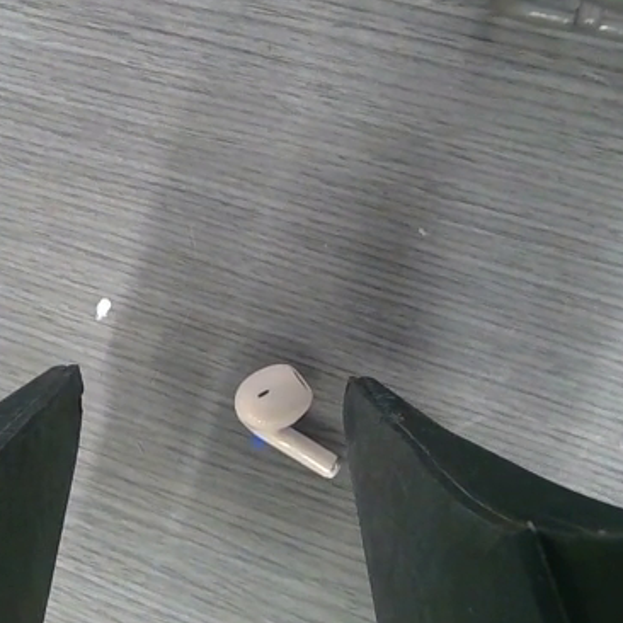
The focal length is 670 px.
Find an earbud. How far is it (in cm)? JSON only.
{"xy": [274, 395], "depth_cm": 15.6}
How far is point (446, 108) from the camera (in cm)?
15.2
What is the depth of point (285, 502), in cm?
16.9
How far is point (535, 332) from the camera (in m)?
0.153
